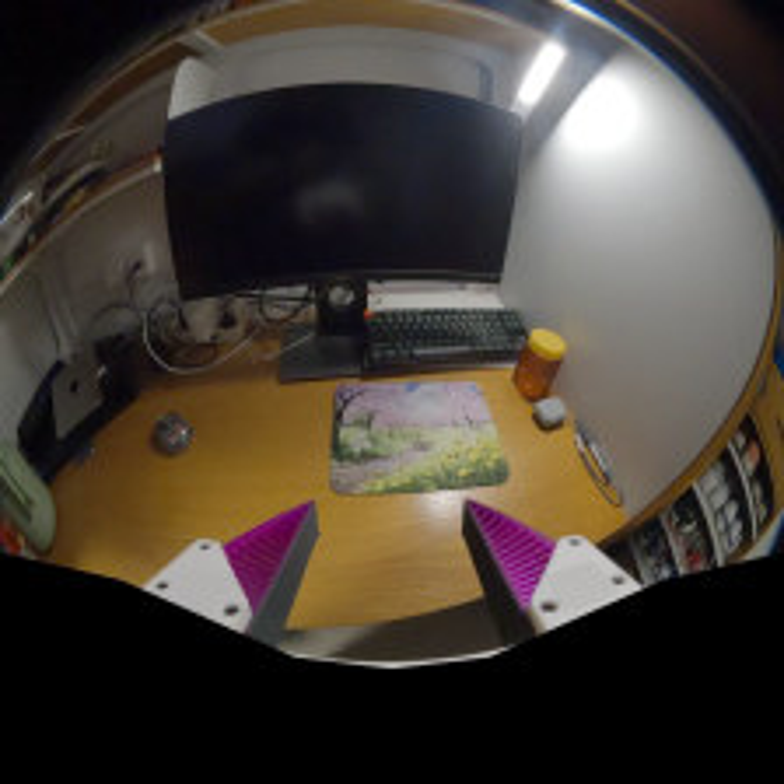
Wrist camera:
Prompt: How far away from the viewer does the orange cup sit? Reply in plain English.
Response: The distance from the camera to the orange cup is 51.1 centimetres.

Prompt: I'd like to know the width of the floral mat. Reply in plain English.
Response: In reality, the floral mat is 26.7 centimetres wide.

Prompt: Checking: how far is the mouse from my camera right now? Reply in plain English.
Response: From the viewpoint of this photo, the mouse is 49.6 centimetres away.

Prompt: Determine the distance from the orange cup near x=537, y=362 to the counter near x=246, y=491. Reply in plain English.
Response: As the crow flies, the orange cup to the counter is 52.4 centimetres.

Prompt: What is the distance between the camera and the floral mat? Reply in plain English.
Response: The floral mat appears at a camera distance of 47.9 centimetres.

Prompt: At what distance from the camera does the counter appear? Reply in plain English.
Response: The camera depth at the counter is 38.4 centimetres.

